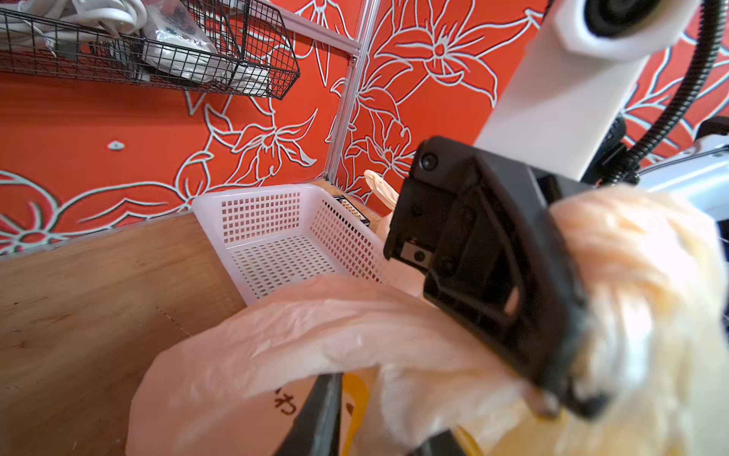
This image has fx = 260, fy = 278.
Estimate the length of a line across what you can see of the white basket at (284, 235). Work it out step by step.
Physical span ≈ 26.6 cm
Edge pixels: (216, 251), (364, 225)
Apparent span = sqrt((364 - 216)^2 + (251 - 225)^2) = 150 px
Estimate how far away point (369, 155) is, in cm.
87.4
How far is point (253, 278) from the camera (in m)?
0.46
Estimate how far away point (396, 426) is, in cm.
6.4
